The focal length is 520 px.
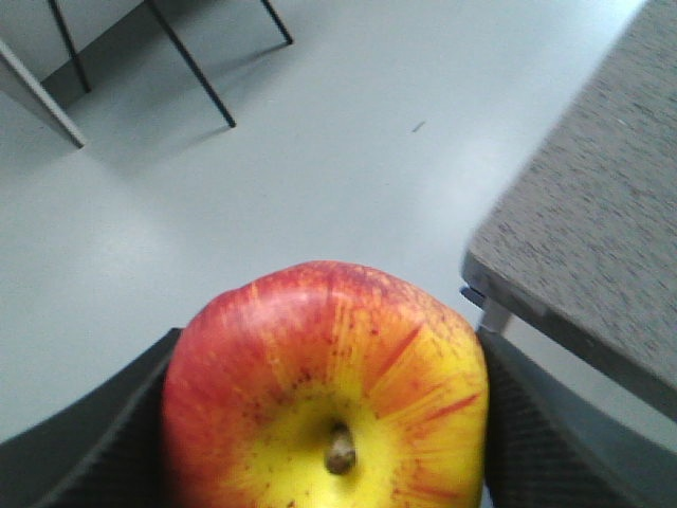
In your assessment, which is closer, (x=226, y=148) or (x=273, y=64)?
(x=226, y=148)

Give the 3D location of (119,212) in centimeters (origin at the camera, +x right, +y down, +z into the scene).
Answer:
(-56.4, -6.2, 136.2)

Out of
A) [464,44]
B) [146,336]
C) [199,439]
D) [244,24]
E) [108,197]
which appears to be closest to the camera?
[199,439]

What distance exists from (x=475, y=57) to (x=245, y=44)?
0.68 metres

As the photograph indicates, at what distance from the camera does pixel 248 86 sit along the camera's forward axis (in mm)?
1517

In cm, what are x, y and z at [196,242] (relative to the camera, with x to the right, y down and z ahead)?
(-34.9, 1.7, 129.8)

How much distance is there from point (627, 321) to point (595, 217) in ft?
0.21

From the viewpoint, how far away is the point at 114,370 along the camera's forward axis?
118.9 cm

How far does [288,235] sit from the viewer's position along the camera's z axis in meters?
1.28

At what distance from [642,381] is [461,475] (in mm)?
243

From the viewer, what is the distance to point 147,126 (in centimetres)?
148.6

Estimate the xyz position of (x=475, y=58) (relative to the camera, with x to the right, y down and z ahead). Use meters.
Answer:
(0.388, -0.500, 1.484)

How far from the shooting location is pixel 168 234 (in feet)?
4.32

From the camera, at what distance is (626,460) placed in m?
0.07

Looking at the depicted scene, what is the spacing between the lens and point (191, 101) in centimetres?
151.4

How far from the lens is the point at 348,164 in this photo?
1.35 metres

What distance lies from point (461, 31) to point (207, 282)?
1.02 metres

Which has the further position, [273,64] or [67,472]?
[273,64]

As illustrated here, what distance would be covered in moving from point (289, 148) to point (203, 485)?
1.34m

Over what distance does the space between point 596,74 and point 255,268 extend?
976mm

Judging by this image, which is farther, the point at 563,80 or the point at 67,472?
the point at 563,80

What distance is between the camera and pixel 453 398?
94mm

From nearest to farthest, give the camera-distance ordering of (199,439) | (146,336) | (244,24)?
(199,439) → (146,336) → (244,24)
